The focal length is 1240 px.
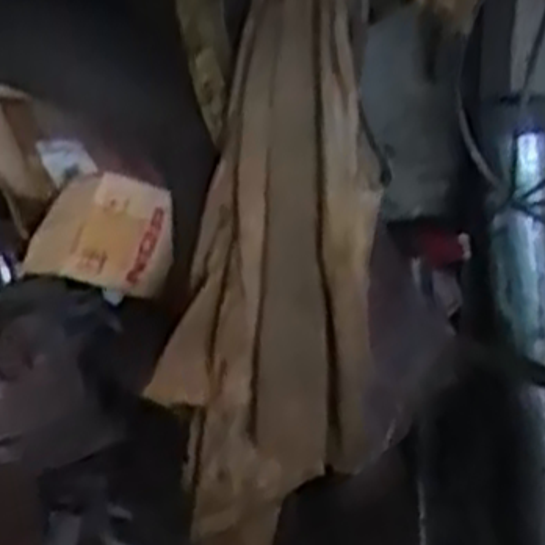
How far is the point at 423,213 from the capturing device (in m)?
1.515

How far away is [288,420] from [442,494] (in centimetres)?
37.8

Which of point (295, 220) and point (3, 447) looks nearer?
point (295, 220)

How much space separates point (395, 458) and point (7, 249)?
1.298 ft

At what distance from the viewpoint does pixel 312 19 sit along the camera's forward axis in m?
0.896

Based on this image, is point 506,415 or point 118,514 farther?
point 118,514

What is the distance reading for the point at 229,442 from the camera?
1.012 m

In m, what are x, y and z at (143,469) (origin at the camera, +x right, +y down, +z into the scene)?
(-0.154, 0.233, 1.455)

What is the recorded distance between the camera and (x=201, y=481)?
40.73 inches

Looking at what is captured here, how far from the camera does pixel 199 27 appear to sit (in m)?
0.947

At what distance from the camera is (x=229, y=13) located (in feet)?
3.128

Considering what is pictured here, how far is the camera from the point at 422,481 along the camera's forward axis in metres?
1.285

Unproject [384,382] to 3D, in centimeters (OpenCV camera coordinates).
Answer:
(9.3, 9.1, 102.1)

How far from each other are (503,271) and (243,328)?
0.365 m

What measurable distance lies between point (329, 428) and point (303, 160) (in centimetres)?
21.1

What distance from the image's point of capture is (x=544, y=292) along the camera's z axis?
1206mm

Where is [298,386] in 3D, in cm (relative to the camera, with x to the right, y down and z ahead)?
(2.0, 8.9, 96.7)

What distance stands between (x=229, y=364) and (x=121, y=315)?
0.873 feet

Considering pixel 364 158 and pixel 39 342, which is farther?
pixel 39 342

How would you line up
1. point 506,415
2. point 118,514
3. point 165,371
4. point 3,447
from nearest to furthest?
1. point 165,371
2. point 3,447
3. point 506,415
4. point 118,514

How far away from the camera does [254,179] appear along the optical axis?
950mm

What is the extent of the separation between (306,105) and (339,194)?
83 millimetres

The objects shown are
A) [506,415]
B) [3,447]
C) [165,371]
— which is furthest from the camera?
[506,415]
